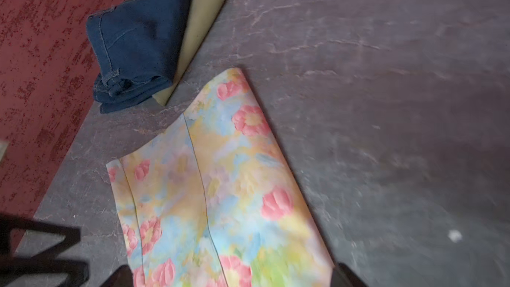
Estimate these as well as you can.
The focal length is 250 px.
Suppose the denim skirt at (138,36) and the floral skirt at (223,209) traded spots. Would the denim skirt at (138,36) then be nearer the camera than the floral skirt at (223,209)?

yes

The denim skirt at (138,36) would end up on which side, right or left, if the picture were turned through 360°?

left

To switch this shot from landscape to portrait, suppose you rotate it a quarter turn to the right, clockwise. Would the floral skirt at (223,209) then sit above or below the denim skirt at (138,36)?

below

